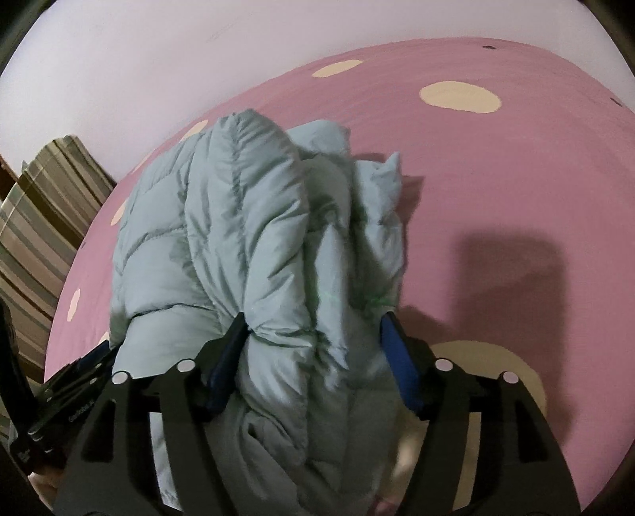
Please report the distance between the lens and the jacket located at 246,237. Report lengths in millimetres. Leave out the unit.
107
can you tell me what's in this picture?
a bunched-up pale blue-green puffy item lies on a pink surface with cream spots, with black gripper fingers in front and some striped fabric off to the left.
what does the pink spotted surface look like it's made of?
it looks like it's covered in fabric.
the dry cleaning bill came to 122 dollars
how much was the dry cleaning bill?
it was 122 dollars.
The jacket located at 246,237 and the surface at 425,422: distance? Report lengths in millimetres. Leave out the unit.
116
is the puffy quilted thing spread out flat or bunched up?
it's bunched up and folded over itself.
